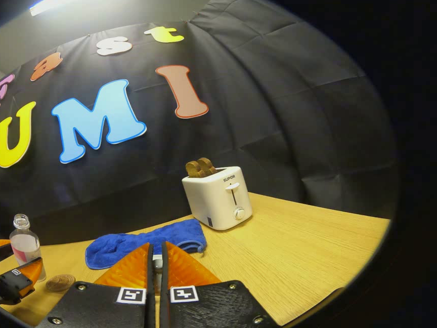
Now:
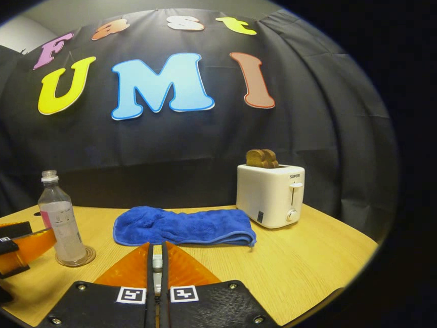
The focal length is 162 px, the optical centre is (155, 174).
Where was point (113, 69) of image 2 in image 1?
[52, 112]
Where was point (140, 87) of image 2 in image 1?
[78, 127]
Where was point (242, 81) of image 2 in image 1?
[171, 95]
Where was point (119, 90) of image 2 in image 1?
[61, 134]
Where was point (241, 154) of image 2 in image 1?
[182, 168]
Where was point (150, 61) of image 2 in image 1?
[84, 97]
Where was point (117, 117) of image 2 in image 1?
[65, 161]
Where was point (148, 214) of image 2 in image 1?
[111, 241]
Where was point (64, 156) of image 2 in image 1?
[29, 203]
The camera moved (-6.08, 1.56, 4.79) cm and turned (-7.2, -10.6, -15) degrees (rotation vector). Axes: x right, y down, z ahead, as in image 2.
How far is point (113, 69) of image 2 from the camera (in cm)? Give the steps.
Same point in image 1: (52, 112)
Lens distortion: too large to triangulate
Depth ≈ 44.4 cm
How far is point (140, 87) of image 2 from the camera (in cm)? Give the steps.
Same point in image 1: (78, 127)
Lens distortion: too large to triangulate
Depth ≈ 43.5 cm
